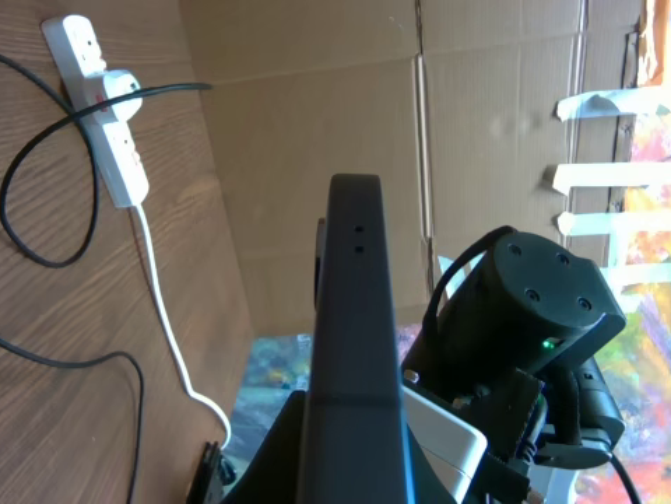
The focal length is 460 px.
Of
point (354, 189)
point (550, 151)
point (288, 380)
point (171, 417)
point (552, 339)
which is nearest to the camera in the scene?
point (354, 189)

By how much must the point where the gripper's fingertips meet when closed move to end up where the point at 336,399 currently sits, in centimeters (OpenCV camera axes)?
(0.3, -1.1, -2.4)

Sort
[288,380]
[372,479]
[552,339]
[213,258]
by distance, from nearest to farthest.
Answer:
[372,479], [552,339], [213,258], [288,380]

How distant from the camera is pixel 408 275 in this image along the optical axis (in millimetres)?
1076

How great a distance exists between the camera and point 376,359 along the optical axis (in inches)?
3.06

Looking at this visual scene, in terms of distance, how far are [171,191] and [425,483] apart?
2.341ft

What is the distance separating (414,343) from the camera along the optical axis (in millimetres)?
276

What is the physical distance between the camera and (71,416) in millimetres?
416

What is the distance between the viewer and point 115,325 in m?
0.507

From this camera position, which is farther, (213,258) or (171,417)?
(213,258)

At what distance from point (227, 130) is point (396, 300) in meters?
0.550

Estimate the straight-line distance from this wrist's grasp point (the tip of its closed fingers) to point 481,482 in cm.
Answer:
8.0

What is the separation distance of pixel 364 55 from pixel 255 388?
2.785ft

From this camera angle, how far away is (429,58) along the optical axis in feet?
2.914

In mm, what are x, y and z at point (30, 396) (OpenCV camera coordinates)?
(-254, 120, 369)

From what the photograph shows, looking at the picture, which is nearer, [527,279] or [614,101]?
[527,279]

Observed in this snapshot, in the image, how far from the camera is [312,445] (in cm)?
6.5

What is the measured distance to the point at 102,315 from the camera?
0.488 metres

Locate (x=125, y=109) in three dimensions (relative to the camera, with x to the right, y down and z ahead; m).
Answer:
(-0.228, -0.153, 0.484)

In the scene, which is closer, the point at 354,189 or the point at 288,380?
the point at 354,189

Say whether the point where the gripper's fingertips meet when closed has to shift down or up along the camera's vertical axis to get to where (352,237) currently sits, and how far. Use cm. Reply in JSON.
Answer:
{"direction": "up", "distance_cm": 3.7}

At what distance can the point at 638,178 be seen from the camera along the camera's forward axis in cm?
98.3

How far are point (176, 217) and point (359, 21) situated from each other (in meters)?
0.507

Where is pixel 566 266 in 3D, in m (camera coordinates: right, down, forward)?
(0.115, 0.007, 0.227)

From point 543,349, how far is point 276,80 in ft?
2.696

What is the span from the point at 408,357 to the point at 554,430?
0.092 meters

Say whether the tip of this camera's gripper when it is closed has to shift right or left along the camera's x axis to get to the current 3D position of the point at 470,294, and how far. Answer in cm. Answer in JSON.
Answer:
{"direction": "right", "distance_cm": 6.8}
